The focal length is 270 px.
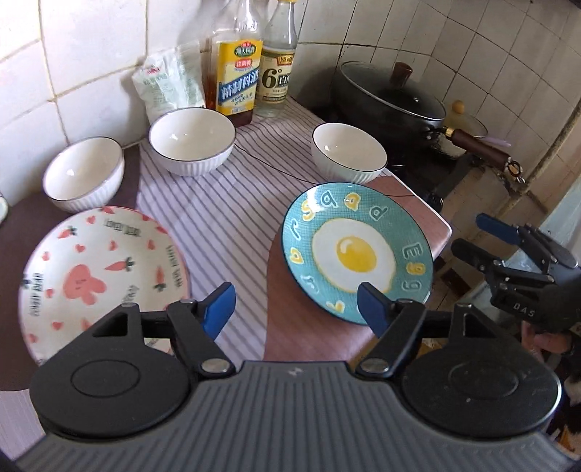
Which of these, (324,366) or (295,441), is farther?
(324,366)

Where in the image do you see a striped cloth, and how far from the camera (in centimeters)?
(225, 218), 35.4 centimeters

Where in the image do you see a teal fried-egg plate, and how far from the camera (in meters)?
(355, 251), 0.340 meters

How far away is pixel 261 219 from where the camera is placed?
367 millimetres

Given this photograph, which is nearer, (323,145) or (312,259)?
(312,259)

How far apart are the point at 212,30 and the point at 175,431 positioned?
472mm

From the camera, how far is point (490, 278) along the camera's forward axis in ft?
0.561

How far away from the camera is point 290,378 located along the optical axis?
0.187ft

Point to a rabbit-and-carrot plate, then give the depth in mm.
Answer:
[98, 276], 252 mm

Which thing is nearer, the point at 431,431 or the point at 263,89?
the point at 431,431

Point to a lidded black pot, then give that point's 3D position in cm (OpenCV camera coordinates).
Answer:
(391, 94), at (19.8, -27.0, 46.8)

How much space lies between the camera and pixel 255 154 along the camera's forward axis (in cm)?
44.4

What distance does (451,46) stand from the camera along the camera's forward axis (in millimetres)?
751

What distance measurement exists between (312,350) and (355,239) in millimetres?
154

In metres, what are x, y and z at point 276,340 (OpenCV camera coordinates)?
(-0.017, 0.117, 0.271)

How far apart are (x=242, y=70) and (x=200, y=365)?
0.433 meters

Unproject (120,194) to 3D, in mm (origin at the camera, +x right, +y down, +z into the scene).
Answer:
(-252, -52, 339)

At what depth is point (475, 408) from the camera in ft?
0.129

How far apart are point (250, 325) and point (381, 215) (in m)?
0.228

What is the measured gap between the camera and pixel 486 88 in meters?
0.747

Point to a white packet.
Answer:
(170, 84)

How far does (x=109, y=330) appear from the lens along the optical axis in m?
0.075
